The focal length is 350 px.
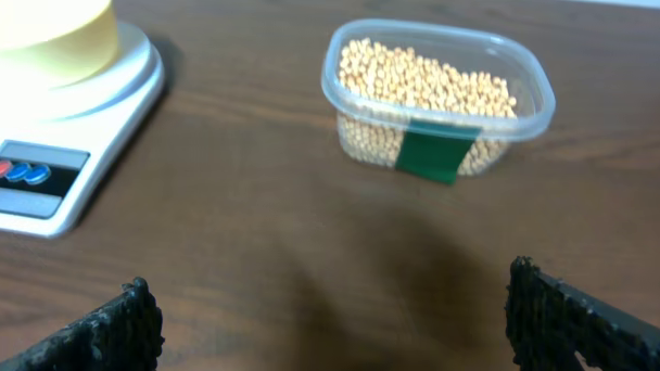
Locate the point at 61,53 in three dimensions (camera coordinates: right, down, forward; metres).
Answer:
(-0.190, -0.093, 0.242)

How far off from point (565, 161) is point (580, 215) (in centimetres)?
5.9

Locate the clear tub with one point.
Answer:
(531, 117)

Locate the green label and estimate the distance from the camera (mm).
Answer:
[429,155], 258 mm

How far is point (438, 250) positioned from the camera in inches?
9.72

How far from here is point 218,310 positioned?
0.691 feet

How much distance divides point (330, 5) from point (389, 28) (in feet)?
0.681

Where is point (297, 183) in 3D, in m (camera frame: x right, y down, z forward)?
(-0.025, -0.001, 0.274)

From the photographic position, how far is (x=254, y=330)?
20.5cm

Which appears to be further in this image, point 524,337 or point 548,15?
point 548,15

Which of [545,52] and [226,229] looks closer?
[226,229]

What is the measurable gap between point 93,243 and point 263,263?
0.115 m

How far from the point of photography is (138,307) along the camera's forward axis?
87mm

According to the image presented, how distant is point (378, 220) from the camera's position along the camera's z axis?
0.258 m

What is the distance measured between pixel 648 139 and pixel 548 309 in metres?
0.367

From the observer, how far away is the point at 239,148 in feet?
0.963

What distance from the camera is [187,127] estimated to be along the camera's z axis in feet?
0.997

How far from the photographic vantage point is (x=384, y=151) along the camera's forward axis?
26.5 centimetres
